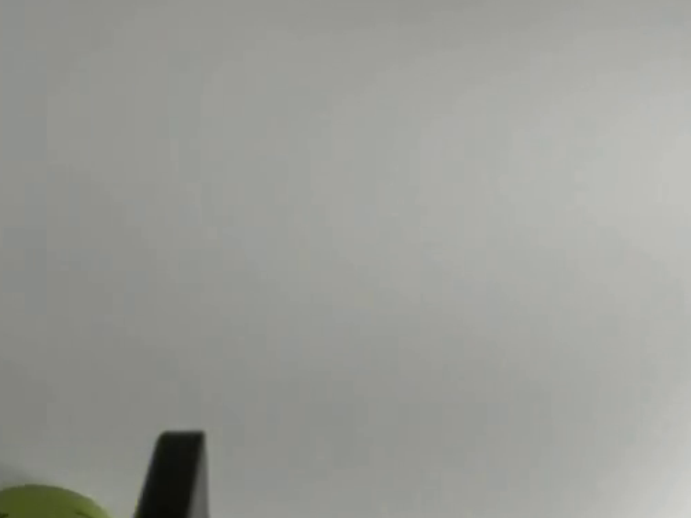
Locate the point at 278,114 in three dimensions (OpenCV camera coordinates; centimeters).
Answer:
(-2.7, -5.6, 39.9)

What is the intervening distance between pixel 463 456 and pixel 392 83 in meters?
0.18

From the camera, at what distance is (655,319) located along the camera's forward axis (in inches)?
19.16

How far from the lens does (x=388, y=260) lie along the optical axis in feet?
1.42

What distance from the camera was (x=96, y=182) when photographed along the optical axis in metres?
0.38

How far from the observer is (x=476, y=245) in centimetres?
44.4

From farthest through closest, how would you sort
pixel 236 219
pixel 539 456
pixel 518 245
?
1. pixel 539 456
2. pixel 518 245
3. pixel 236 219

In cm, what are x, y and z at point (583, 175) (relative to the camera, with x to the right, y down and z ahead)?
(10.3, -3.6, 45.1)

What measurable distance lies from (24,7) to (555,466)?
317 millimetres

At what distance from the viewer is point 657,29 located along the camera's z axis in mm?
444

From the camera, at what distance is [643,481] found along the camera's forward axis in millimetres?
514

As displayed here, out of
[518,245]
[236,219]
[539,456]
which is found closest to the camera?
[236,219]

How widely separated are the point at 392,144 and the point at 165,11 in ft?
0.34

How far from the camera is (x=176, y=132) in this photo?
388 millimetres

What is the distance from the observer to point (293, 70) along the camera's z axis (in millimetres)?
396

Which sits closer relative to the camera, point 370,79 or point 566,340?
point 370,79

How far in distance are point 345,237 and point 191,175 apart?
0.07m

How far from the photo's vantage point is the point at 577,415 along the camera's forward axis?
488 mm

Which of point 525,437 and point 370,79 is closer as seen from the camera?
point 370,79

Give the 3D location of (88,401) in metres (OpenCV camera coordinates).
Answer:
(-0.106, 0.059, 0.406)

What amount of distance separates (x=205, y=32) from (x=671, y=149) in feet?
0.71

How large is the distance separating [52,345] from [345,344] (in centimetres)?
12.4

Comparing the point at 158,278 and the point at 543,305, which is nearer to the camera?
the point at 158,278
